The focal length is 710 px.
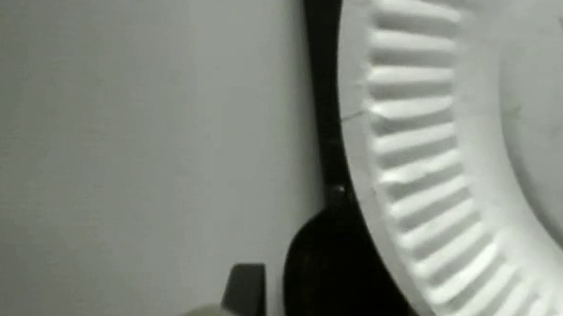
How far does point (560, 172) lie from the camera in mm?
196

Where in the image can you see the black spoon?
(326, 34)

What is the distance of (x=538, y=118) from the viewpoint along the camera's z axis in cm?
19.3

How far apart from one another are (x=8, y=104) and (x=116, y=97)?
0.107 feet

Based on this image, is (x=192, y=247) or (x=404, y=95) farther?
(x=192, y=247)

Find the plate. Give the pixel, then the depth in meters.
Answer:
(422,130), 0.189 meters

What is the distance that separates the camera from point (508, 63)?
19.1 cm

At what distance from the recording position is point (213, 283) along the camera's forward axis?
0.218m

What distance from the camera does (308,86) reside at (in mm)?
202

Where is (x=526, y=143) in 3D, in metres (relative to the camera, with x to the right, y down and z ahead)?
(0.069, -0.004, 0.195)

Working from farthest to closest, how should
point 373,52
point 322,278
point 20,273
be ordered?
point 20,273 > point 322,278 > point 373,52

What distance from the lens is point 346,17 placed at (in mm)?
176

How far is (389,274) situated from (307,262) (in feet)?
0.083

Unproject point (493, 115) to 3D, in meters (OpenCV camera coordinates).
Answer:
(0.059, -0.012, 0.194)

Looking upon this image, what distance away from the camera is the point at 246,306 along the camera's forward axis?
13.4 centimetres

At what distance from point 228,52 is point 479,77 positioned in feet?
0.230

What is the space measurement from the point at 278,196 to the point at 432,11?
0.228 ft

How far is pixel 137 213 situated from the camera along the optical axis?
216 millimetres

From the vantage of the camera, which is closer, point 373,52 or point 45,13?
point 373,52
